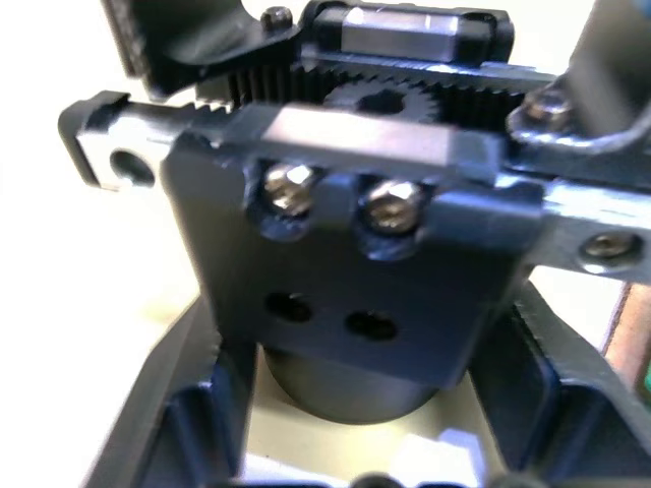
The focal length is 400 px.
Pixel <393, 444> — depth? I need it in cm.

About 8.1 centimetres.

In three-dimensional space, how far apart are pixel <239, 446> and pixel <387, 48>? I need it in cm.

About 7.0 centimetres apart.

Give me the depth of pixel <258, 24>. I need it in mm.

Roughly 65 millimetres from the viewpoint.

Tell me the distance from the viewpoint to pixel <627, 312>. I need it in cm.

Approximately 10.1 centimetres.

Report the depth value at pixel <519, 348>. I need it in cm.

The camera is 6.2 centimetres from pixel <519, 348>.

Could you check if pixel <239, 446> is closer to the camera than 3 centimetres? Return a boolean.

false

